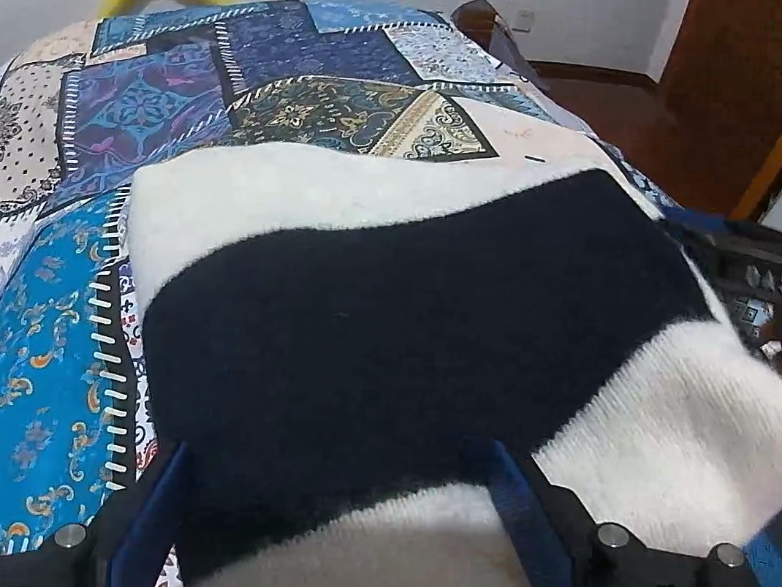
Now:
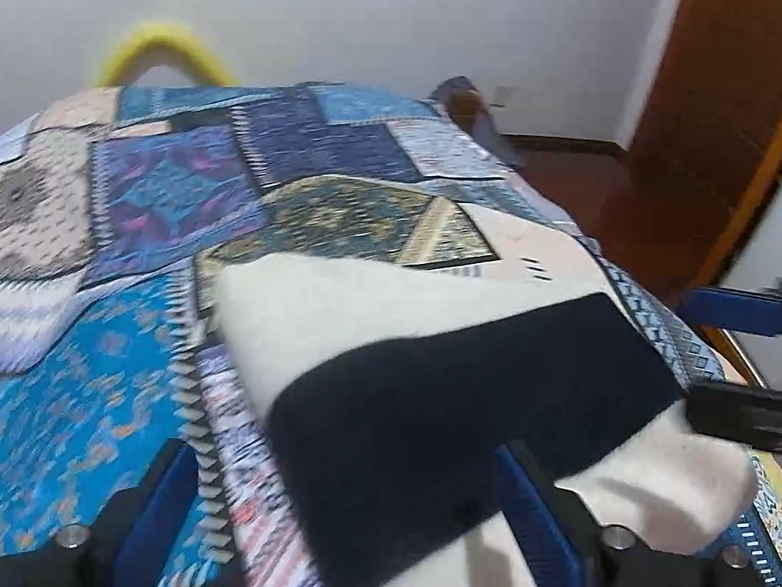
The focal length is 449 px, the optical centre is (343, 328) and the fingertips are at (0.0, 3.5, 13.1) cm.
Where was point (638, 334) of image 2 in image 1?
[645, 215]
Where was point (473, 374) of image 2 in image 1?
[405, 269]
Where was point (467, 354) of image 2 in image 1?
[403, 242]
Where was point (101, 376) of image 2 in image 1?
[36, 304]
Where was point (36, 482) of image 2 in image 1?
out of view
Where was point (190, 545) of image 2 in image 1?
[95, 491]
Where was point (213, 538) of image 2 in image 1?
[115, 482]
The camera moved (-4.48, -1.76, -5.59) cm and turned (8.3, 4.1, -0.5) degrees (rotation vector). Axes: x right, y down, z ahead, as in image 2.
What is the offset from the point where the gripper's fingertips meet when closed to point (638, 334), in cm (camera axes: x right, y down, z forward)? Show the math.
Match in image 1: (645, 215)
Lens distortion: too large to triangulate
Depth ~ 19.7 cm
Right of the camera ~ 15.4 cm
Down from the camera ~ 0.3 cm
Offset = (right, down, depth) - fingertips = (15.4, 0.3, 19.7) - (0.0, 3.5, 13.1) = (15.4, -3.2, 6.6) cm
Between the fingers? no
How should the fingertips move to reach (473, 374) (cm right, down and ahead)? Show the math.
Match in image 1: (405, 269)
Lens distortion: small
Corrected for the turn = (405, 269) rotated by (-8.3, -4.1, 0.5) degrees = (372, 335)
Shift in x = 372 - 473 = -101 px
Pixels from centre = 372 - 343 = 29 px
Depth = (focal length * move right - pixels from centre * move ahead) / shift = (449 * (-4.48) - 29 * (-5.59)) / (-101) = (-2011.52 - (-162.11)) / (-101) = -1849.41 / (-101) = 18.3 cm
Right of the camera ~ 5.5 cm
Down from the camera ~ 1.9 cm
Offset = (right, down, depth) - fingertips = (5.5, 1.9, 18.3) - (0.0, 3.5, 13.1) = (5.5, -1.6, 5.2) cm
Between the fingers? no
